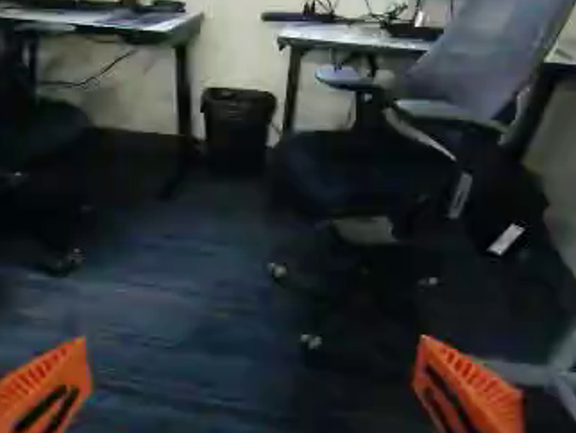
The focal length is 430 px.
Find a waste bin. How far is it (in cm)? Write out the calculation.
Position in the image: (238, 127)
Opposite edges: (204, 132), (269, 132)
Size in pixels = 269 − 204 = 65 px
Physical size ≈ 33.6 cm
Distance = focal length × physical size / size in pixels = 430 × 33.6 / 65 = 222.3 cm
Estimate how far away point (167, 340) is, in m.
1.350
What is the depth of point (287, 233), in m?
1.870
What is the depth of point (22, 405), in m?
0.134
